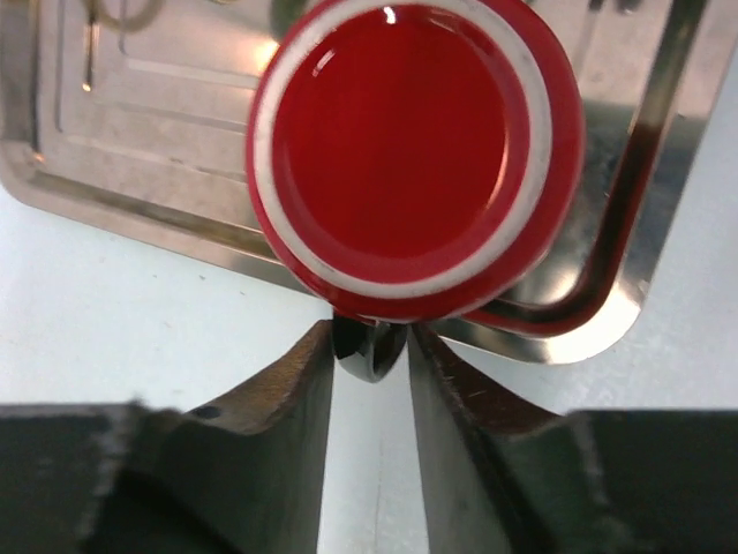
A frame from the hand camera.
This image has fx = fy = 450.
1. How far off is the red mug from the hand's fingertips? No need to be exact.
about 7 cm
